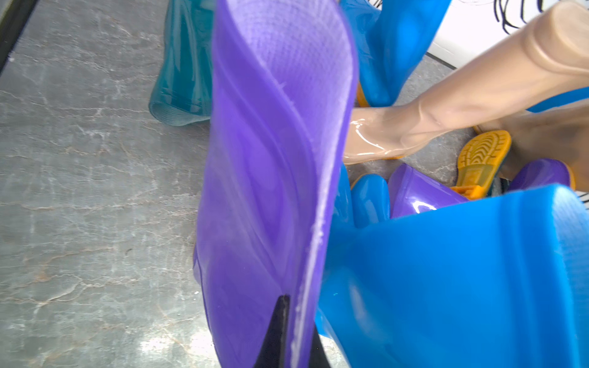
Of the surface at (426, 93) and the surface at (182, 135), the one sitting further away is the surface at (182, 135).
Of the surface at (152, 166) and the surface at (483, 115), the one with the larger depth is the surface at (152, 166).
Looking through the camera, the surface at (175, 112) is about 0.258 metres away.
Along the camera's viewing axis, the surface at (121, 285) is 0.250 metres out.
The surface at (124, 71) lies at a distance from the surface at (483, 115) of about 0.456 metres.
